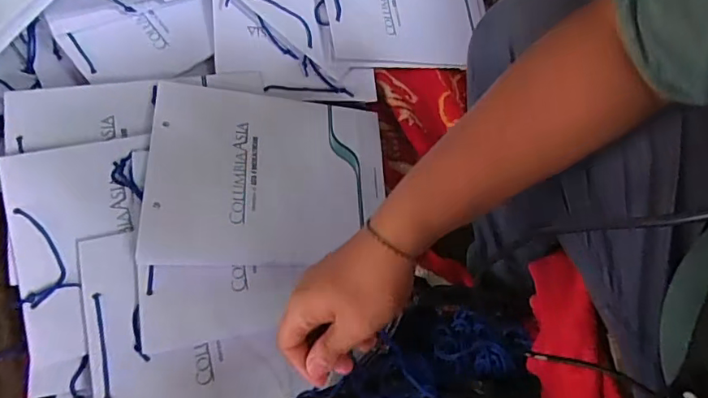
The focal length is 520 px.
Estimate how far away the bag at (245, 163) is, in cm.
77.2
